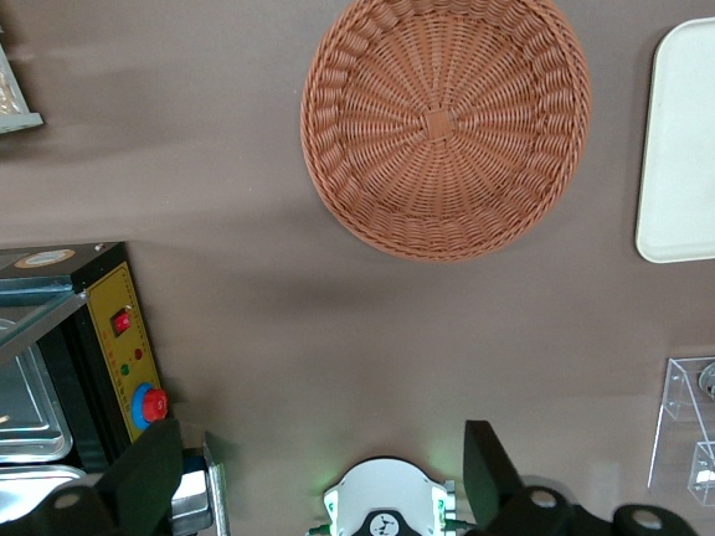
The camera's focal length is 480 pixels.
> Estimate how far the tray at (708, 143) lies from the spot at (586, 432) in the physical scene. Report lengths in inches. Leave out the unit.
16.2
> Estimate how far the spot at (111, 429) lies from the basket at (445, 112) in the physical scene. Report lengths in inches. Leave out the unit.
20.7
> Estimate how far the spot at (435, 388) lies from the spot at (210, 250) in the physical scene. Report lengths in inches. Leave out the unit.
14.0
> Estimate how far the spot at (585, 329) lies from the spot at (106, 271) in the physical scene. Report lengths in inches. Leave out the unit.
23.5
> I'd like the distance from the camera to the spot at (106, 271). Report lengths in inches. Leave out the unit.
21.9
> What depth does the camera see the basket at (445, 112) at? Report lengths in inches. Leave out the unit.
20.7
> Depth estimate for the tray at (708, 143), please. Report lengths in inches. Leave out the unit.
21.1
